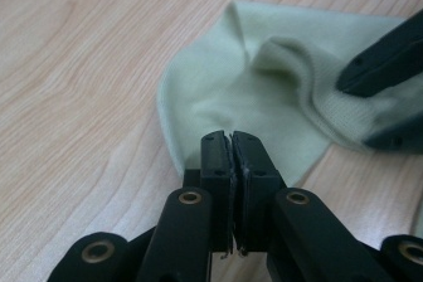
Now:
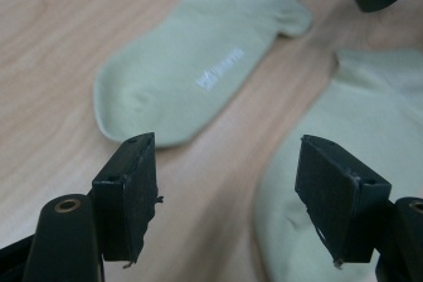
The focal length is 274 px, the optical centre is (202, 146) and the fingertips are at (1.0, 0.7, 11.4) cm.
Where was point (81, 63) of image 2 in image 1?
[122, 75]
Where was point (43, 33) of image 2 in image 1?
[72, 41]
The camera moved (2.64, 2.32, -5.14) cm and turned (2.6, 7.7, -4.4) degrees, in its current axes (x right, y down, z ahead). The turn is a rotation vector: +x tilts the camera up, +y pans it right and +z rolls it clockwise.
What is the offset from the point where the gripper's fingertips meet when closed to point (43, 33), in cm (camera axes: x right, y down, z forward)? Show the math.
In image 1: (72, 41)
Lens distortion: small
With the camera's turn undone = (72, 41) rotated by (-2.6, -7.7, 4.4) degrees = (35, 36)
Disparity in x = 35 − 43 = -8 px, too small to triangulate
Depth by eye ≈ 19.9 cm
Right of the camera ≈ -11.7 cm
Down from the camera ≈ -8.3 cm
Offset = (right, down, depth) − fingertips = (-11.7, -8.3, 19.9) − (1.0, 0.7, 11.4) = (-12.7, -9.0, 8.5) cm
Would the fingertips close on that exact spot? no
